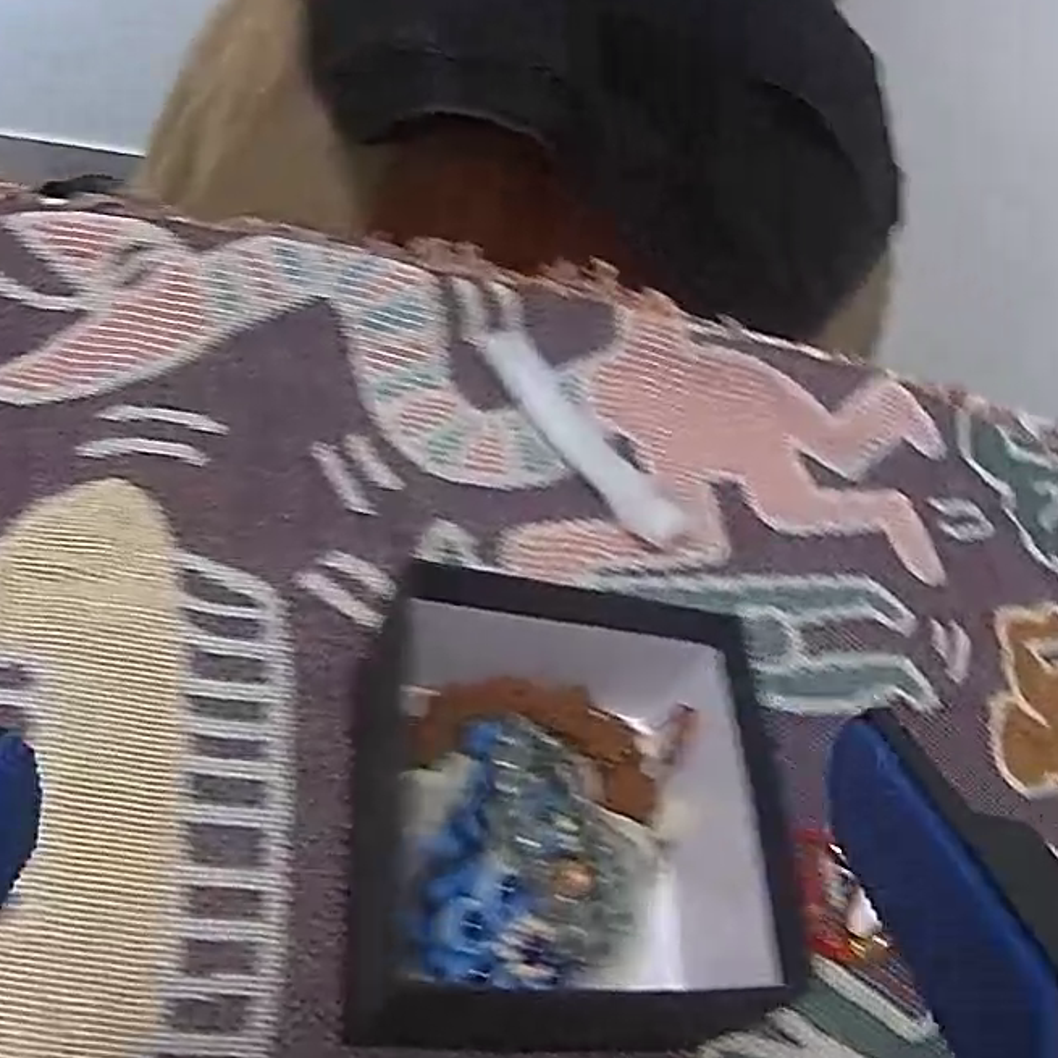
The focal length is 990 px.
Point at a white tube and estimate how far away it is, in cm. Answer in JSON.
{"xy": [588, 446], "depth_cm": 40.2}
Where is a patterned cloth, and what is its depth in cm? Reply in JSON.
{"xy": [144, 944], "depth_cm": 21.7}
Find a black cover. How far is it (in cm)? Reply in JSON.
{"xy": [598, 58], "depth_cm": 58.3}
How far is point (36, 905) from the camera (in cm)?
21.4
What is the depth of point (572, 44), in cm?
56.2
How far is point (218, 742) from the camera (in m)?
0.27
